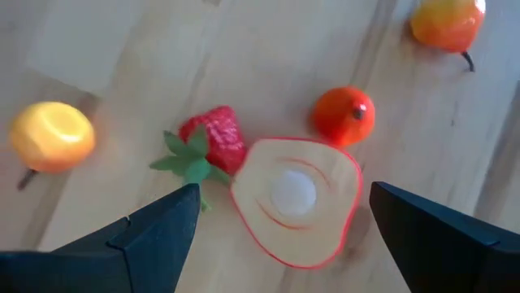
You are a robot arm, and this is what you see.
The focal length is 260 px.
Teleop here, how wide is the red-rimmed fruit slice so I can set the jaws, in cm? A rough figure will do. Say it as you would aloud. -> Five centimetres.
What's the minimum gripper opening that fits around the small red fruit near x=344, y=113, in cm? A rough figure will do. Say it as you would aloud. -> Three centimetres.
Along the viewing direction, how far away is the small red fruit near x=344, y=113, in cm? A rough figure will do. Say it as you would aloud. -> Twelve centimetres.
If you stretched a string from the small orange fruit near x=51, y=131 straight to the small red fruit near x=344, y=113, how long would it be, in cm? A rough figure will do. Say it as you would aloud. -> Thirteen centimetres.
